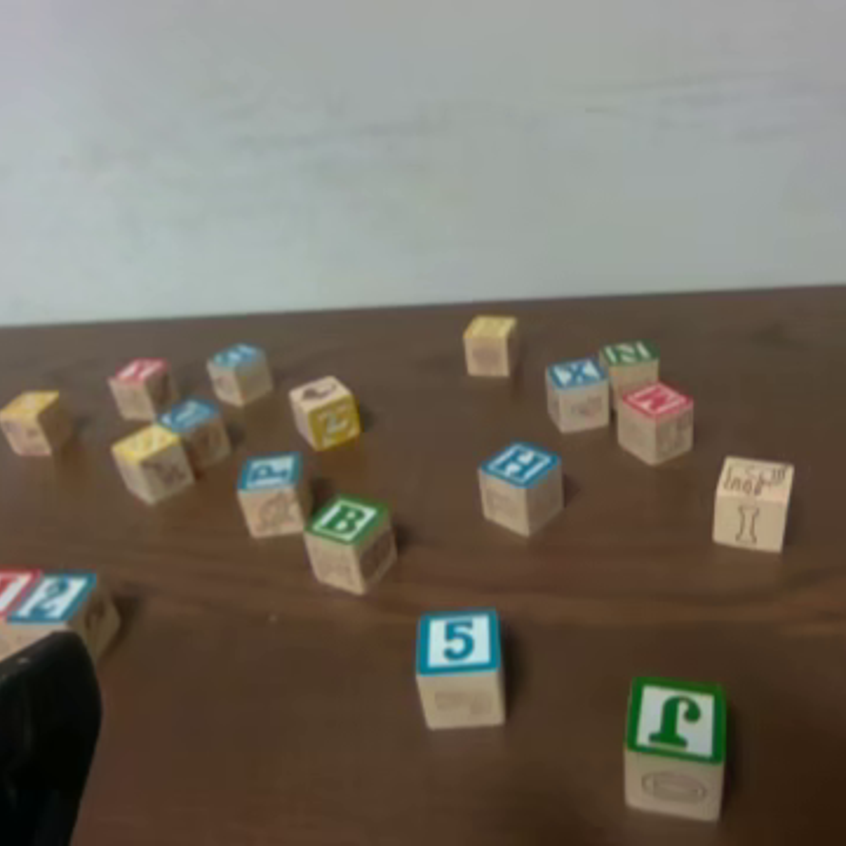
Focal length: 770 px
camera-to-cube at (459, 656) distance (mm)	274
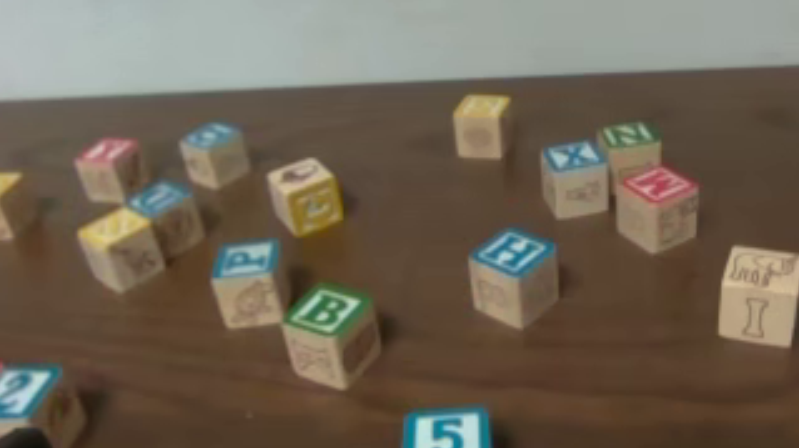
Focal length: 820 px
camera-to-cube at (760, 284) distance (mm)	330
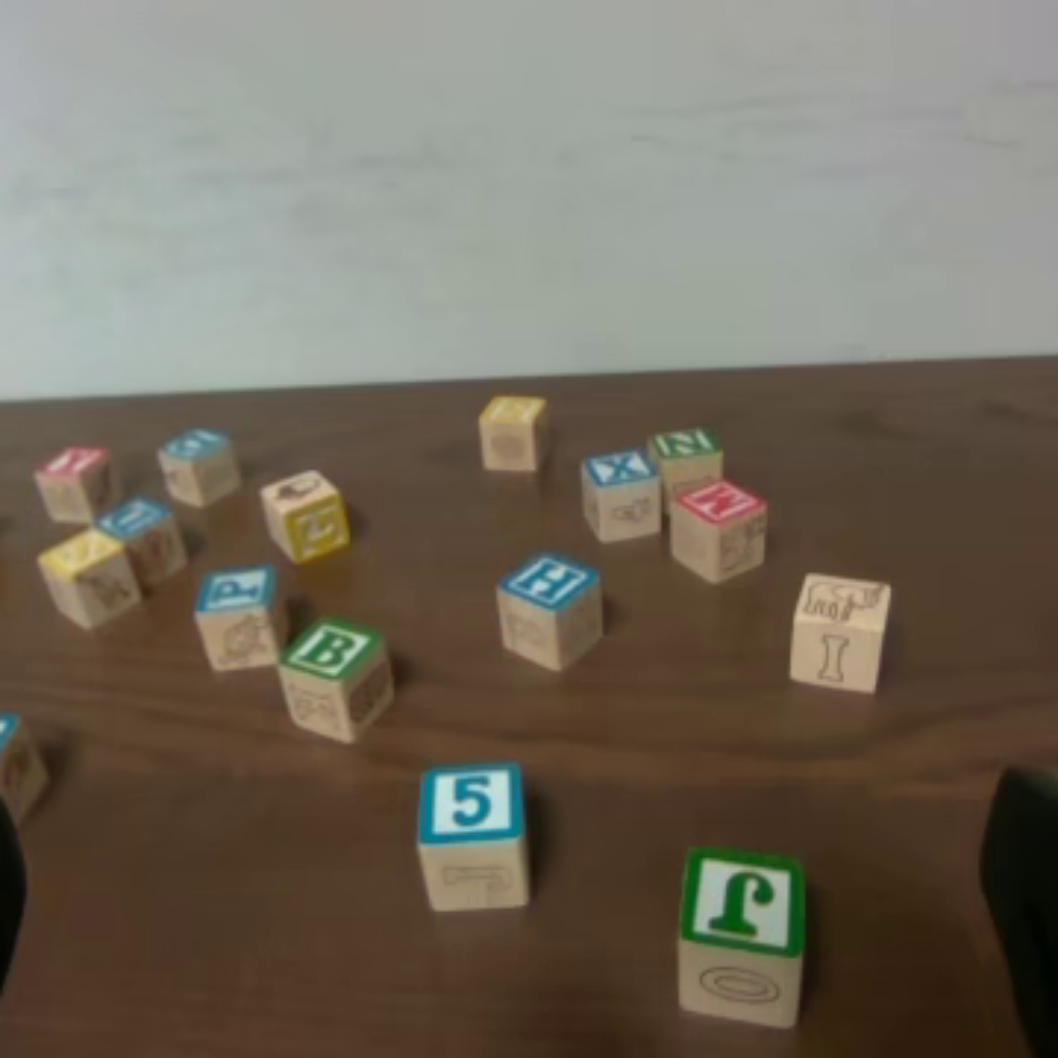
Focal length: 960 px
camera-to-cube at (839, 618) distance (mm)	331
